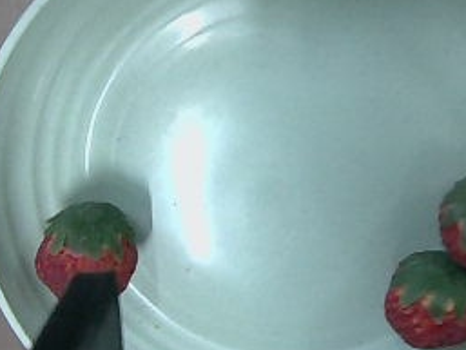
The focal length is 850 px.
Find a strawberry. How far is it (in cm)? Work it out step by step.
Pixel: (432, 294)
Opposite edges: (432, 251), (432, 347)
Span in the image = 347 − 251 = 96 px
Actual span ≈ 3.0 cm
Depth = focal length × actual span ÷ span in the image = 850 × 3.0 ÷ 96 = 26.6 cm
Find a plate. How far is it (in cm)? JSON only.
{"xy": [271, 71], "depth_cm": 26.4}
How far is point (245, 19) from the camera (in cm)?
25.8
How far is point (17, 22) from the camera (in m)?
0.27
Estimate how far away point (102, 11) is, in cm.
24.9
